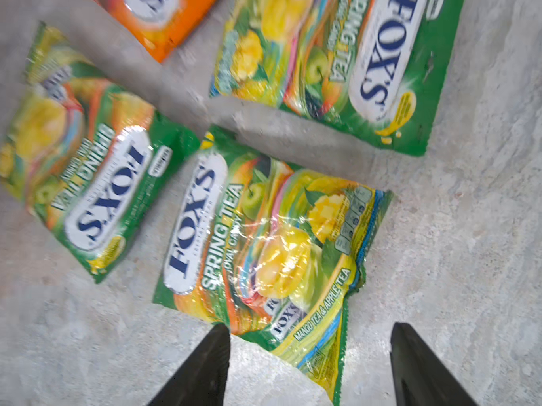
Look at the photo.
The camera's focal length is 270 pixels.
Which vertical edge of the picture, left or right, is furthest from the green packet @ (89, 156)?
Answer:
right
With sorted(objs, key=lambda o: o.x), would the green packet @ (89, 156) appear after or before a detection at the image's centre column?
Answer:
before
